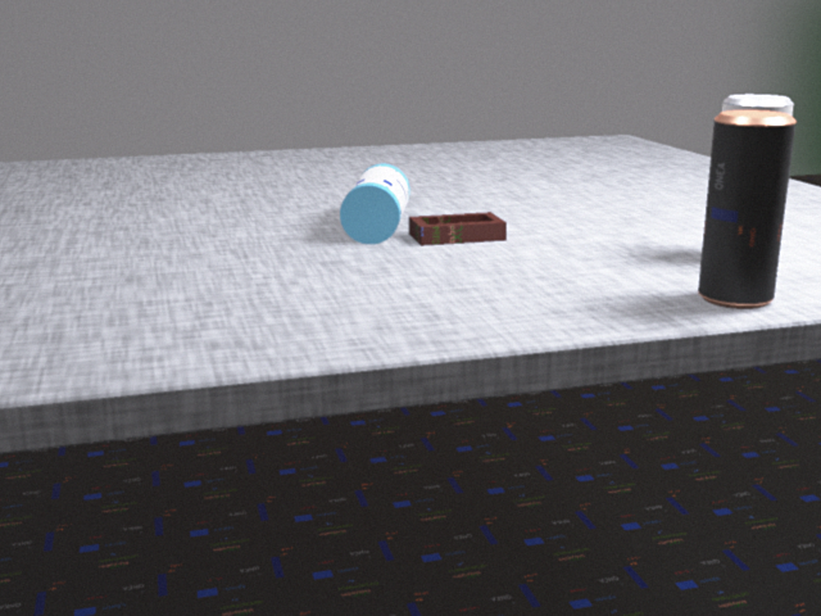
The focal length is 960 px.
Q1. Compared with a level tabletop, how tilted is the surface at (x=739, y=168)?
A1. about 90°

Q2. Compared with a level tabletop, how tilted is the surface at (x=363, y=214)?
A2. about 90°

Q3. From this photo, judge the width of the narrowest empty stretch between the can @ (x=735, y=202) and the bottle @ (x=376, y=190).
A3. about 26.9 cm

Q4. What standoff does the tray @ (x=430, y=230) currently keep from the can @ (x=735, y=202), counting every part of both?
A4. about 20.7 cm

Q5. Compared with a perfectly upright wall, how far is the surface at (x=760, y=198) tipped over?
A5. about 0°

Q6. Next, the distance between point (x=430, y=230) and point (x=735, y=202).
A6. about 28.3 cm

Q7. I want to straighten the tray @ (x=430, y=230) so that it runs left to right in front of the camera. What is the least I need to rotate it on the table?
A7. about 14°

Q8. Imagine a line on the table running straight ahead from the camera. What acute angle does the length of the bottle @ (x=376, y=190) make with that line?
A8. about 5°

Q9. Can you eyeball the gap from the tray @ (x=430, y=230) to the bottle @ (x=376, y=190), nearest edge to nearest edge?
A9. about 0.6 cm

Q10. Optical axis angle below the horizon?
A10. about 18°

